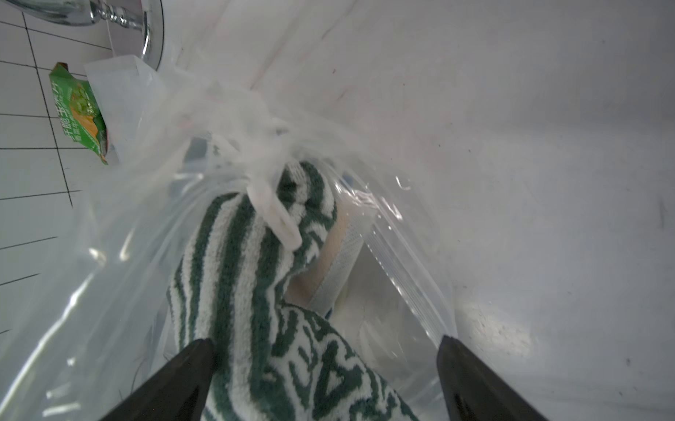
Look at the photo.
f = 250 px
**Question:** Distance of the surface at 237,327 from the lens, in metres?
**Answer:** It's about 0.095 metres away.

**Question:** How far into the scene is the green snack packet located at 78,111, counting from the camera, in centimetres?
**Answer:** Around 38.3 centimetres.

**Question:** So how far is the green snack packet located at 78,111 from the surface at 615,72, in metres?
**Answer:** I'd say 0.632 metres.

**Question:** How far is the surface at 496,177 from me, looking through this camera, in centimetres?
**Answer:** The depth is 17.8 centimetres.

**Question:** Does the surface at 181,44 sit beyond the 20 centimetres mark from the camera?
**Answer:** Yes.

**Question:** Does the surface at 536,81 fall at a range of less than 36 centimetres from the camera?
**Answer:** Yes.

